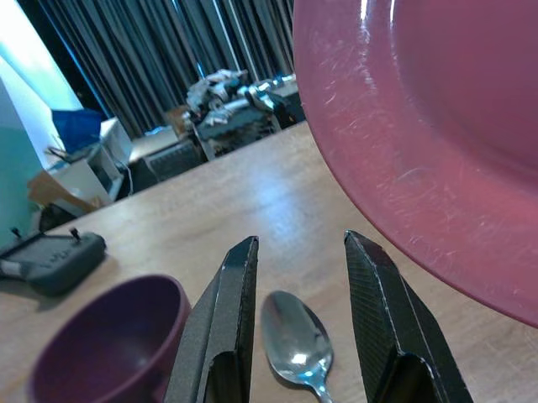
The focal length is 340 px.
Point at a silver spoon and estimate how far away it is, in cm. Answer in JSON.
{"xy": [294, 344], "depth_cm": 21.1}
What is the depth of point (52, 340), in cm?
20.8
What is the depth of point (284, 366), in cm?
20.5
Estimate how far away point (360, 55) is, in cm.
14.0
